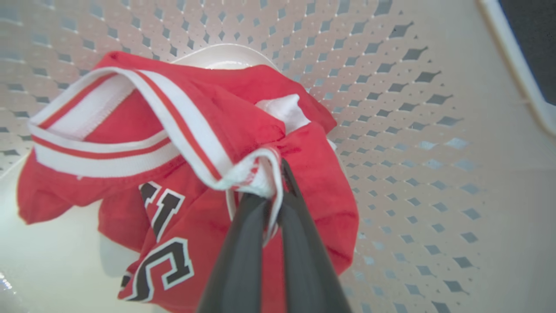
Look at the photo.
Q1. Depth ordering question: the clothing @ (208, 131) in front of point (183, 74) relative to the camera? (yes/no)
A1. Yes.

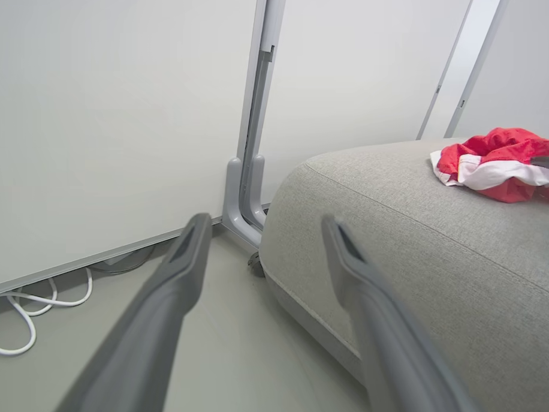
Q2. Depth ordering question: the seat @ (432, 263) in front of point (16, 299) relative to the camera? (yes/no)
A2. Yes.

